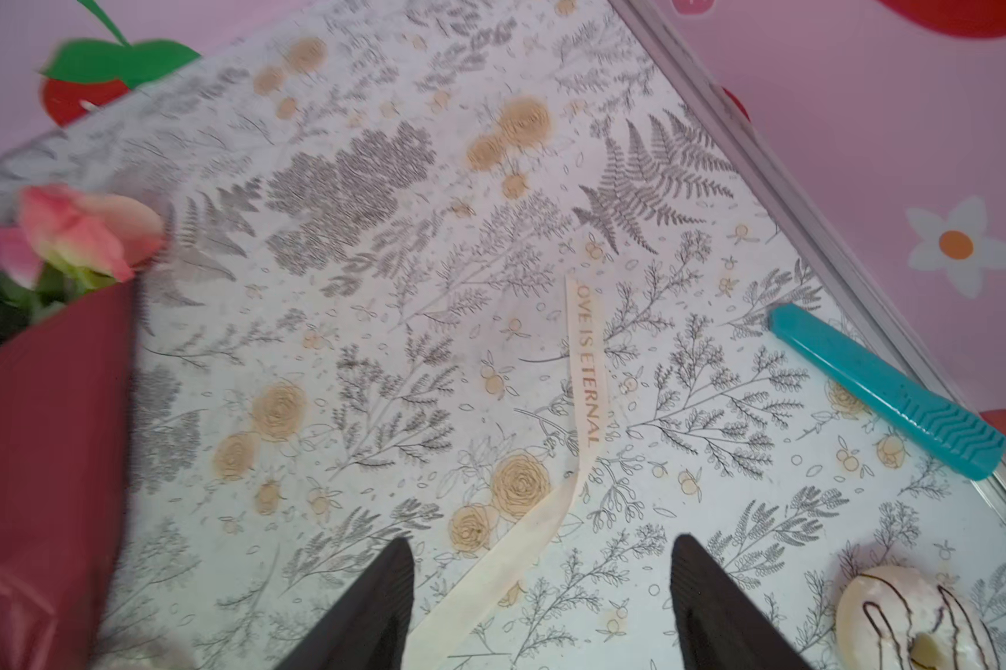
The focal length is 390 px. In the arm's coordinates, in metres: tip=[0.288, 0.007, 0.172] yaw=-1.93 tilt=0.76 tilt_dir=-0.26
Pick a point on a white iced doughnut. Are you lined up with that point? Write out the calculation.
White iced doughnut: pixel (914, 631)
Going straight down, the gripper lands at: (562, 496)
Gap right in the image ≈ 0.176 m
Gap up in the image ≈ -0.057 m
Image right, in the arm's axes = (cos(yaw), sin(yaw)) = (cos(-1.93), sin(-1.93)) = (-0.352, -0.936)
Image up, in the arm's axes = (-sin(yaw), cos(yaw)) = (0.936, -0.352)
Move = gap right * image right + gap up * image up = 0.176 * (-0.352, -0.936) + (-0.057) * (0.936, -0.352) = (-0.115, -0.145) m
Target = tip + move = (0.288, 0.007) + (-0.115, -0.145) = (0.173, -0.138) m
Distance to move = sqrt((-0.115)^2 + (-0.145)^2) = 0.185 m
Lined up (within 0.02 m)? 0.185 >= 0.02, so no
